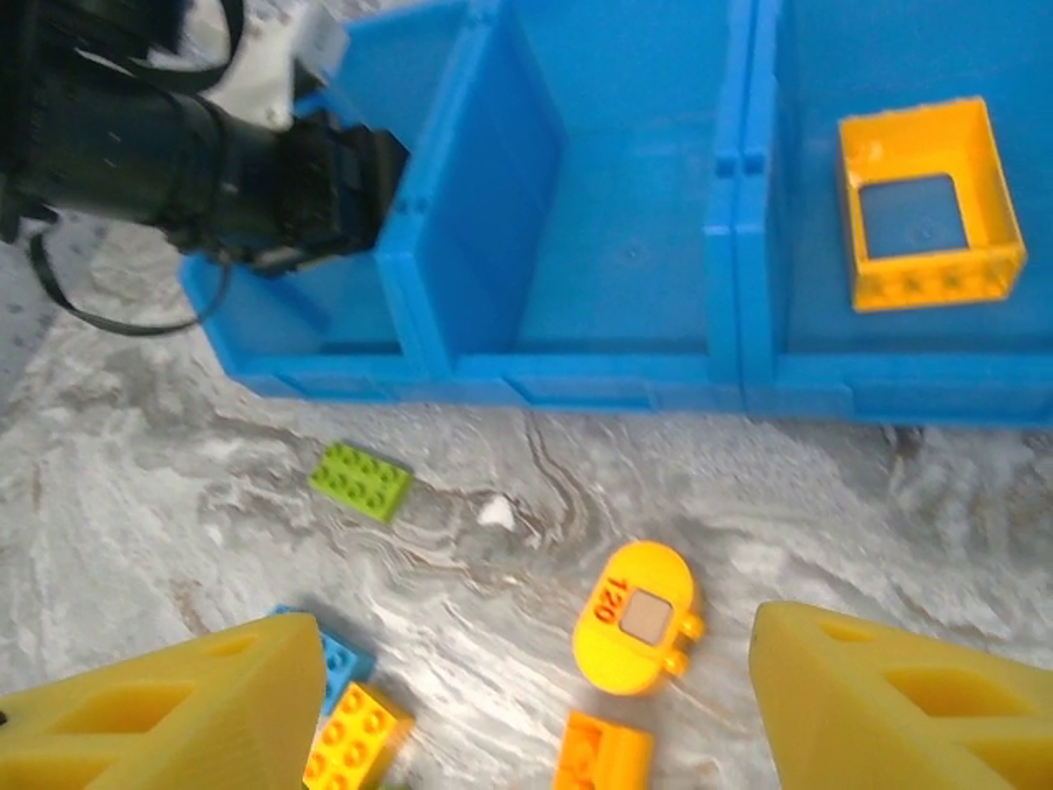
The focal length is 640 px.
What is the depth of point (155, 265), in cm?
59.2
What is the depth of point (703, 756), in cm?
26.0
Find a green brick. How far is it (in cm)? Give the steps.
Pixel: (356, 478)
Opposite edges: (348, 504), (373, 456)
Apparent size = sqrt((373 - 348)**2 + (504 - 456)**2) = 54 px
Real size ~ 3.1 cm
Depth = focal length * real size / apparent size = 640 * 3.1 / 54 = 36.7 cm
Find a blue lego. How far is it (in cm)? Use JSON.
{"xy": [349, 665], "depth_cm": 31.6}
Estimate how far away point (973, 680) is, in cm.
6.9
